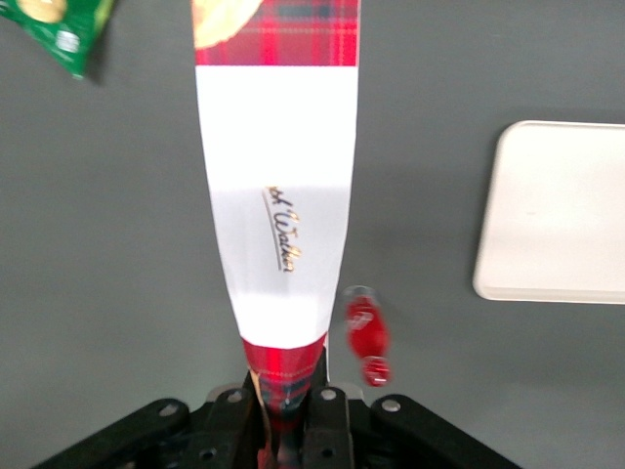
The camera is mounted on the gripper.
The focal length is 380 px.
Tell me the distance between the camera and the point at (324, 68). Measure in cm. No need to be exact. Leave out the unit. 8
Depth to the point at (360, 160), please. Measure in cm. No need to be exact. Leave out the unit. 53
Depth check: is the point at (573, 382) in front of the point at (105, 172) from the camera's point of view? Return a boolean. false
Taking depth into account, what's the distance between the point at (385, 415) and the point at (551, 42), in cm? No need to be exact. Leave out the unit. 56
